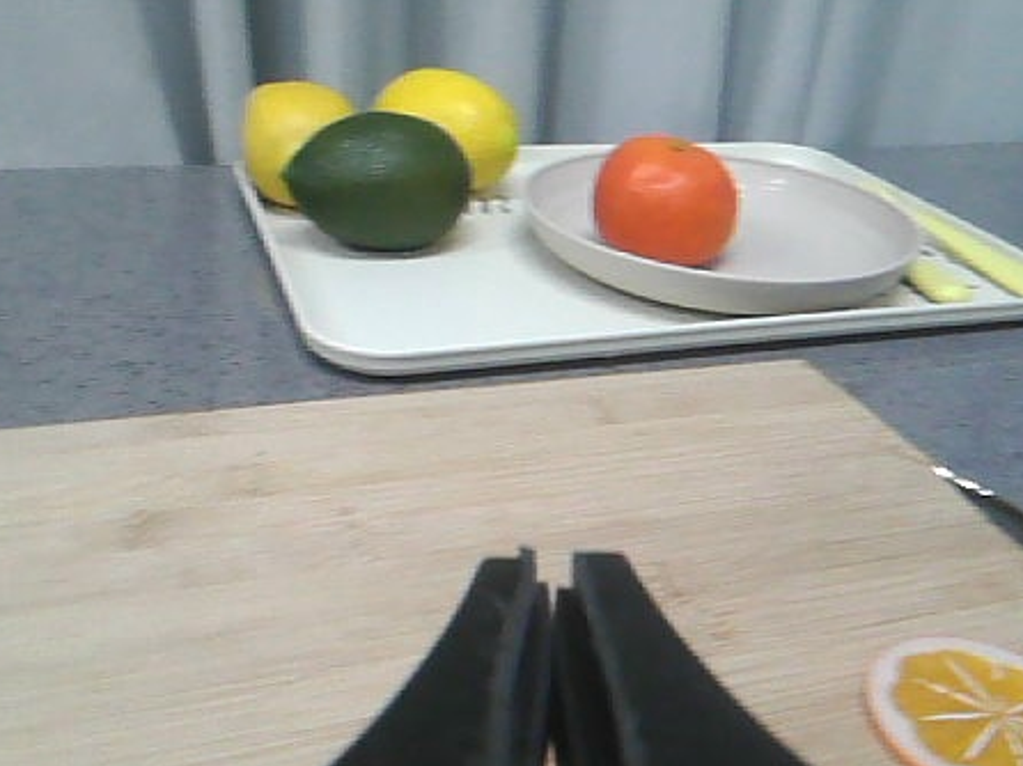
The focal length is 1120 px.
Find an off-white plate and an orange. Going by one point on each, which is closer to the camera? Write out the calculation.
Off-white plate: at (826, 248), depth: about 60.6 cm
Orange: at (668, 198), depth: about 51.6 cm
Compare the depths: 51.6 < 60.6
Closer to the camera: orange
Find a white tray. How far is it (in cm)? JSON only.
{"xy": [414, 303], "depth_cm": 49.6}
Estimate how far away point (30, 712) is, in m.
0.246
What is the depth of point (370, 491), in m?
0.335
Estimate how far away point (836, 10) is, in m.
0.779
